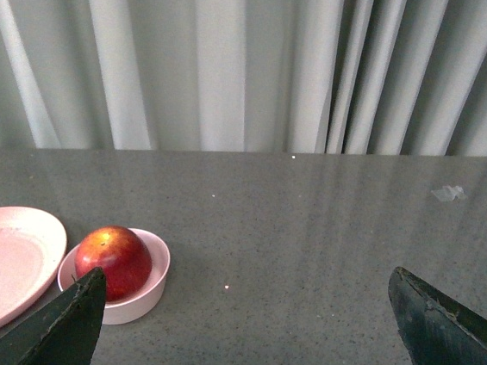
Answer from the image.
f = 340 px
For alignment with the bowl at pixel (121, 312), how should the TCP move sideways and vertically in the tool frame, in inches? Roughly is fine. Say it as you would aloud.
four inches to the left, eight inches down
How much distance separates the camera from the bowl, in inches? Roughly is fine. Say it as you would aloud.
fourteen inches
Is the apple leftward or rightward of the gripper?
left
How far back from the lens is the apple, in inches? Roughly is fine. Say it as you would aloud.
fourteen inches
